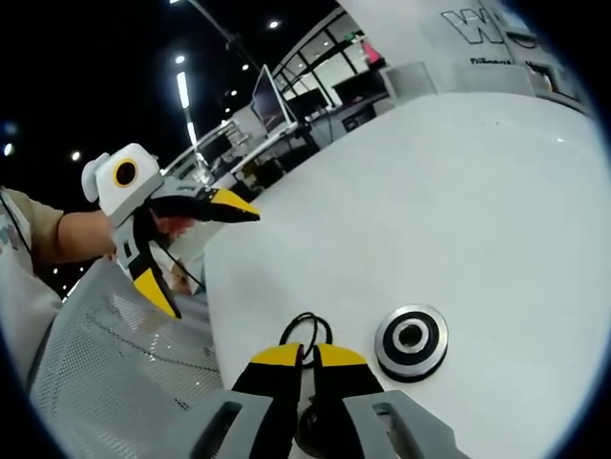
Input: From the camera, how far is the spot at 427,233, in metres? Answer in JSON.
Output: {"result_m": 0.157}
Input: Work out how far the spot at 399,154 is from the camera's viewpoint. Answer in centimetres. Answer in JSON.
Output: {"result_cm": 30.3}
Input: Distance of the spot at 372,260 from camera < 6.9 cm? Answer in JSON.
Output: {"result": false}
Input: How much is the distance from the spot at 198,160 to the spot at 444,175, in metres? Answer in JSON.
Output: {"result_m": 4.447}
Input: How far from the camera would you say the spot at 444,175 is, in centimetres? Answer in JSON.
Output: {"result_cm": 20.0}
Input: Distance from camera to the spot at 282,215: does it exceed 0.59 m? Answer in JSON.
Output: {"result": false}
